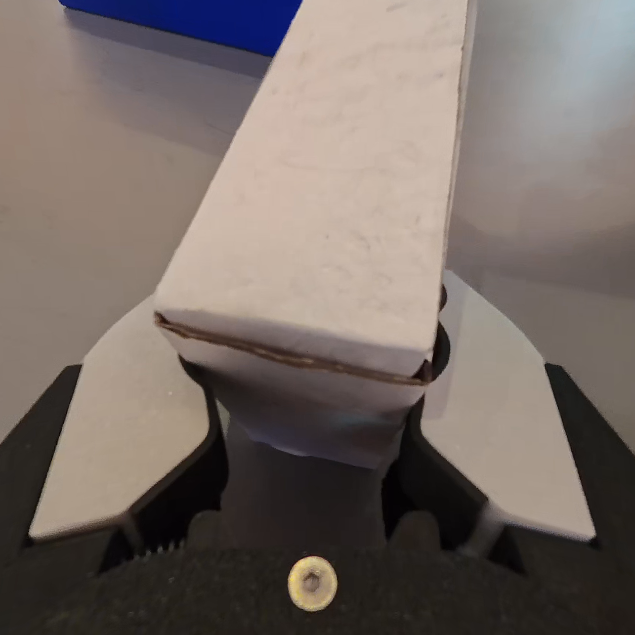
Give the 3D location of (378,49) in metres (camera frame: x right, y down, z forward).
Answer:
(0.016, -0.070, 0.101)

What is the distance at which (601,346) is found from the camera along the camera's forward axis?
18.1cm

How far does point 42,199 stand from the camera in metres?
0.229

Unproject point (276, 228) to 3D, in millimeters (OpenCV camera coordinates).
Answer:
(-8, -18, 78)

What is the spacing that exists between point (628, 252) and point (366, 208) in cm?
19.8

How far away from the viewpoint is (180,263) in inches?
3.01

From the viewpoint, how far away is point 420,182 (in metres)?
0.078

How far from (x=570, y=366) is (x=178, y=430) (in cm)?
17.2

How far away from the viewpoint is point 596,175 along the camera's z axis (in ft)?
0.753

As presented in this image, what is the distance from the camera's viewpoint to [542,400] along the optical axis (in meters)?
0.080

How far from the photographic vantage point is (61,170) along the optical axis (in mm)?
239

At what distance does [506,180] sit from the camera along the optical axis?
22.9cm

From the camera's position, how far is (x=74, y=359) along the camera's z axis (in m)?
0.183

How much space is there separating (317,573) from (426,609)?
14mm

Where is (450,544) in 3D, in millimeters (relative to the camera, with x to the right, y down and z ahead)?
(24, 40, 72)
